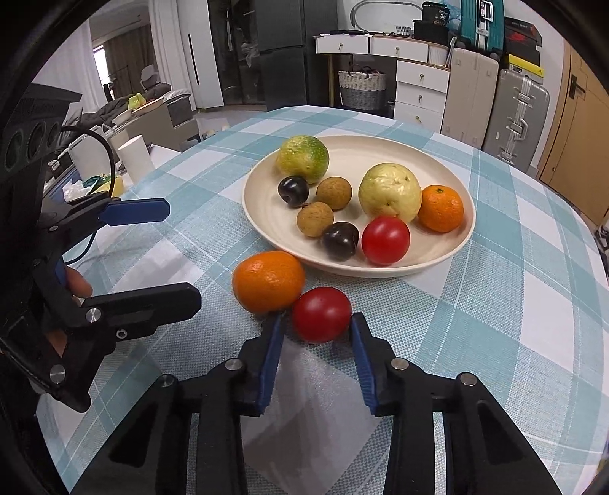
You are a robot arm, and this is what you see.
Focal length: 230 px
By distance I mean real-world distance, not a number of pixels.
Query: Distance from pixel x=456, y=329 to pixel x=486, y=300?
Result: Around 1.7 inches, point to point.
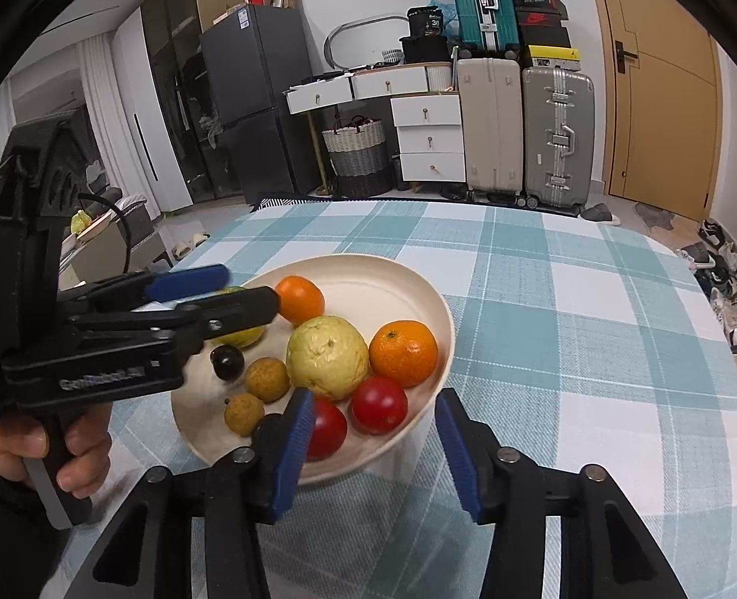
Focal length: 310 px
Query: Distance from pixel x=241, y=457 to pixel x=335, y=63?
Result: Around 94.4 inches, point to point.
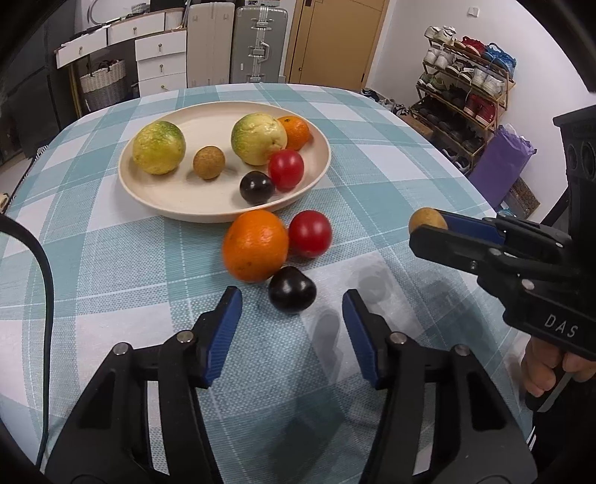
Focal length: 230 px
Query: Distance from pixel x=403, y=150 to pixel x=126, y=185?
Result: Around 15.3 inches, point to point.
